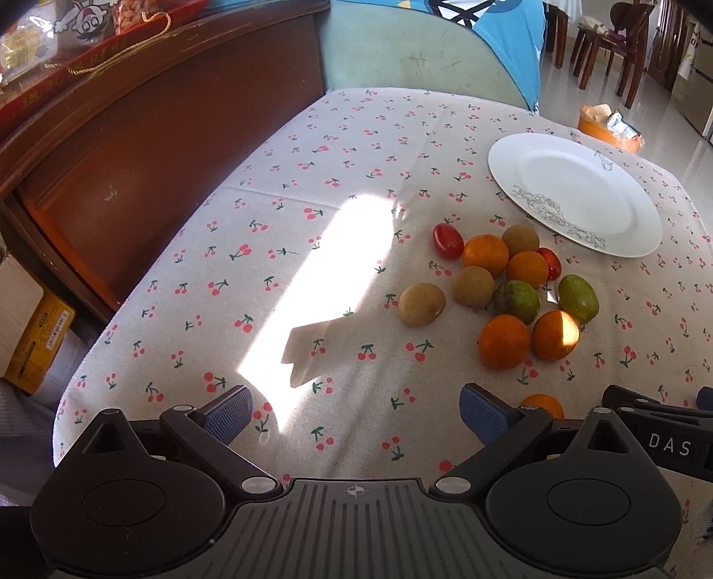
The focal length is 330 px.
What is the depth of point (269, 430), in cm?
17.9
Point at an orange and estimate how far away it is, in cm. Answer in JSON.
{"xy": [503, 342], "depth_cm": 17.5}
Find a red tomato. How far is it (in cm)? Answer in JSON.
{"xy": [449, 244], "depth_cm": 23.1}
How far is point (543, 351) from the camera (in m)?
0.182
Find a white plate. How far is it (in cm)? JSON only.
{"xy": [565, 184], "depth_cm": 28.5}
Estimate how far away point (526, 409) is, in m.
0.095
